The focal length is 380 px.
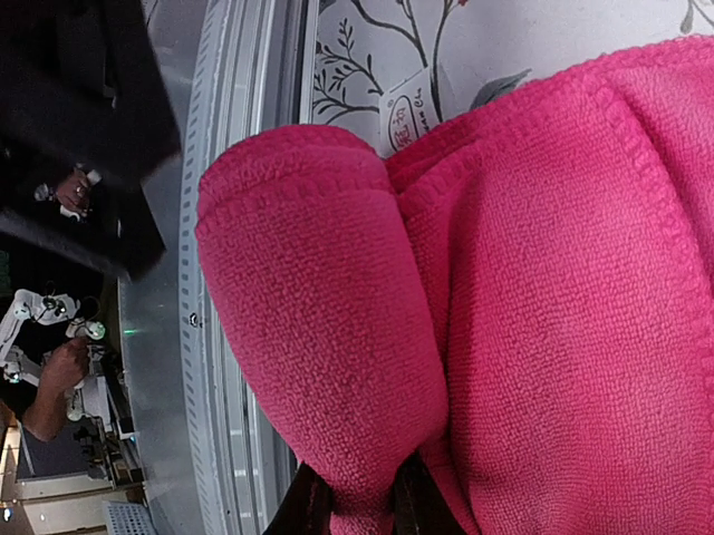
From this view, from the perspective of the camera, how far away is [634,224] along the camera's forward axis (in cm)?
6.3

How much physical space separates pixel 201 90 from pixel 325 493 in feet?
0.940

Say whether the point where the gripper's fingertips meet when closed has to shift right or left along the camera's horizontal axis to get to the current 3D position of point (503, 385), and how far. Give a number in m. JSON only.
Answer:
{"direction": "right", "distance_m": 0.033}

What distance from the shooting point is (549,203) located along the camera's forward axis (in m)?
0.076

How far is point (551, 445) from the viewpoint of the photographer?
2.88 inches

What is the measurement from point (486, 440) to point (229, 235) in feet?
0.253

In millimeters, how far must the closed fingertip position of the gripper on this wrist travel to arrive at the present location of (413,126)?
100

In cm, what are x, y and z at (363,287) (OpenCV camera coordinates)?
(0.1, 0.4, 7.5)

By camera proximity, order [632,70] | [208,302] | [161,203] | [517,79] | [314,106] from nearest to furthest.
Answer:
1. [632,70]
2. [517,79]
3. [314,106]
4. [208,302]
5. [161,203]

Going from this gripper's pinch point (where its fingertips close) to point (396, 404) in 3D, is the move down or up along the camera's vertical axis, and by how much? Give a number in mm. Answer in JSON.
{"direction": "up", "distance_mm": 24}

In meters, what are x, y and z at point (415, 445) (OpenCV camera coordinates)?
(0.013, 0.040, 0.077)

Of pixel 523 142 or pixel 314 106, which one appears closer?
pixel 523 142

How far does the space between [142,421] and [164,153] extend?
0.564m

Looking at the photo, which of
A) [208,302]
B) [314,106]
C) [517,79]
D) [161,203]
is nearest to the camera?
[517,79]

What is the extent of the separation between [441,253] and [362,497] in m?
0.061

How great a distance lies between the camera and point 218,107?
0.756 feet

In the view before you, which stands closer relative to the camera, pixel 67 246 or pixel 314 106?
pixel 67 246

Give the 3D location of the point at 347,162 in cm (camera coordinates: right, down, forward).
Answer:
(-0.2, -2.2, 7.9)

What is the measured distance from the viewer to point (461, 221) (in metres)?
0.092

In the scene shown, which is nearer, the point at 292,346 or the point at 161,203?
the point at 292,346

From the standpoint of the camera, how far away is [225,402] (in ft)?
0.730

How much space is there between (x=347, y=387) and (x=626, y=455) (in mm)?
62

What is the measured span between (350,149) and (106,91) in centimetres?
5.6

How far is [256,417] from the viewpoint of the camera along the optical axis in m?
0.196

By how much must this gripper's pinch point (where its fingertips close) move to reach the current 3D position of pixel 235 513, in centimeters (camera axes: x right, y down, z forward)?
(-9.2, 13.1, 13.6)

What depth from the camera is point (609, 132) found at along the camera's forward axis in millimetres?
65

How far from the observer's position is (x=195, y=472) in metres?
0.284
